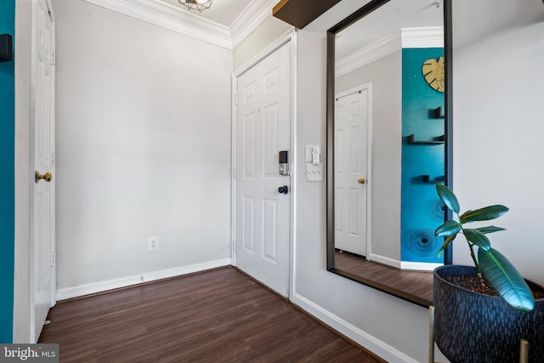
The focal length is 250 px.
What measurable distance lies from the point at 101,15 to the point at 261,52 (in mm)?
1404

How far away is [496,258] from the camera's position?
0.64 meters

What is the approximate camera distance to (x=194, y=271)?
2645 millimetres

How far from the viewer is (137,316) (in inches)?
72.0

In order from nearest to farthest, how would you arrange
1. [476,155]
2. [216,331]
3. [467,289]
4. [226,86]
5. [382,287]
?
[467,289], [476,155], [382,287], [216,331], [226,86]

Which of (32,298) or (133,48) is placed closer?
(32,298)

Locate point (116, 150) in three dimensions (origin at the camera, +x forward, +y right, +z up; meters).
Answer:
(2.25, -1.39, 0.28)

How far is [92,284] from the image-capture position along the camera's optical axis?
2.14 m

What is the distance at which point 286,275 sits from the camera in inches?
83.5

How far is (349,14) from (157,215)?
2.28 m

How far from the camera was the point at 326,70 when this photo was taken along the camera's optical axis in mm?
1729

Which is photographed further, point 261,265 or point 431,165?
point 261,265

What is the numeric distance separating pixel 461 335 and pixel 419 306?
1.81 feet

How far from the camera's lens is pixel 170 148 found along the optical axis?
98.9 inches

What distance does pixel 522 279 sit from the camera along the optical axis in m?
0.59

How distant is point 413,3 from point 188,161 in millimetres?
2192

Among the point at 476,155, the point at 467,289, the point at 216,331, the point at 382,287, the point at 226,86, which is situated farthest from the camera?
the point at 226,86

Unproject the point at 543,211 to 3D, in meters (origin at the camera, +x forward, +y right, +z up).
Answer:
(0.90, 0.97, -0.11)

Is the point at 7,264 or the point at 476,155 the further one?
the point at 476,155

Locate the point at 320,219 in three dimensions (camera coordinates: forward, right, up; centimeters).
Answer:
(181, 35, -28)

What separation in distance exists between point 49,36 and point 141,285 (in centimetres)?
212

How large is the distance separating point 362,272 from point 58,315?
2.15 metres

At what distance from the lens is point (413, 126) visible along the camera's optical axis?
1.28 meters
